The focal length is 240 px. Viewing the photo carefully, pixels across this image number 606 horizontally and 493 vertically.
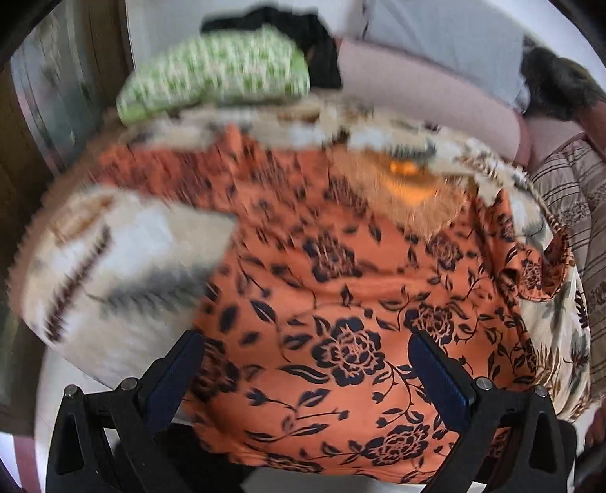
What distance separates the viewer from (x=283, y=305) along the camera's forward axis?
24.3cm

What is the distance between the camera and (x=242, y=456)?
6.84 inches

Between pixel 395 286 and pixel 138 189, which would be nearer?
pixel 395 286

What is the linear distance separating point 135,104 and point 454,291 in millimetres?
772

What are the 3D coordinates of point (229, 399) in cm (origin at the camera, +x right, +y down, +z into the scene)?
(-7.3, 14.9, 19.3)

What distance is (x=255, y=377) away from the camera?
0.208 m

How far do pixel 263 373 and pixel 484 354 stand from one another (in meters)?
0.280

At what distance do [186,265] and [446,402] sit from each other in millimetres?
290

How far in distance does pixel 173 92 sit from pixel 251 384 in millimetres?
613

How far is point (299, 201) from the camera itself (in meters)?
0.338

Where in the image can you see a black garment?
(313,44)

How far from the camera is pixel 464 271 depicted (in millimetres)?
301

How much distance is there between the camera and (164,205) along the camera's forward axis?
0.321m

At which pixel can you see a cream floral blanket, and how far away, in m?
(121,260), 0.265 m

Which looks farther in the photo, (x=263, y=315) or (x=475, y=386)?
(x=263, y=315)

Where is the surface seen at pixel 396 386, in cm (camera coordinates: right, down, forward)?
(9.9, 14.5, 20.8)

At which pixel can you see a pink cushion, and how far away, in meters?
(423, 95), 0.511 meters

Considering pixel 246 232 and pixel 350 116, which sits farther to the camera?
pixel 350 116

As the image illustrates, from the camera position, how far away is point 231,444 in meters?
0.178

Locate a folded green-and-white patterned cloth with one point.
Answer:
(219, 79)

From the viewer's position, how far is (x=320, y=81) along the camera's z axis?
1.744ft
